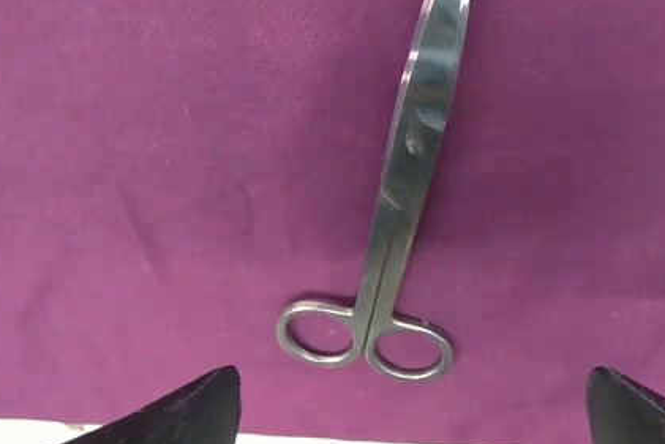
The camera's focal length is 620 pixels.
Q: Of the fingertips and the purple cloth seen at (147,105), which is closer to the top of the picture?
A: the purple cloth seen at (147,105)
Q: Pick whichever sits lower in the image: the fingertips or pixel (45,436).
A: pixel (45,436)
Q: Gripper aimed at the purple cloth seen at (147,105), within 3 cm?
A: no
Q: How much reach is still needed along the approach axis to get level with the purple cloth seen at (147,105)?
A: 4.6 cm
